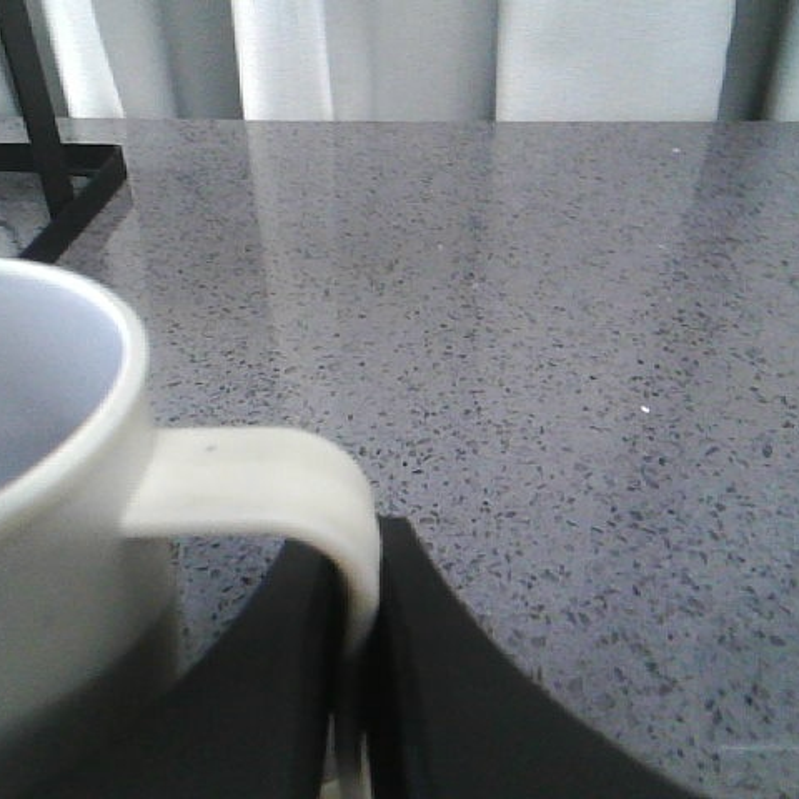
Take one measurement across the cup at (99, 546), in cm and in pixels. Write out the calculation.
Actual size: about 5.1 cm
Endpoints: (99, 287), (99, 728)
Size in the image = 728 - 287 = 441 px
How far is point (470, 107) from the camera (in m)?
0.45
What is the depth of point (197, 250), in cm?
32.8
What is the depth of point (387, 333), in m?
0.27
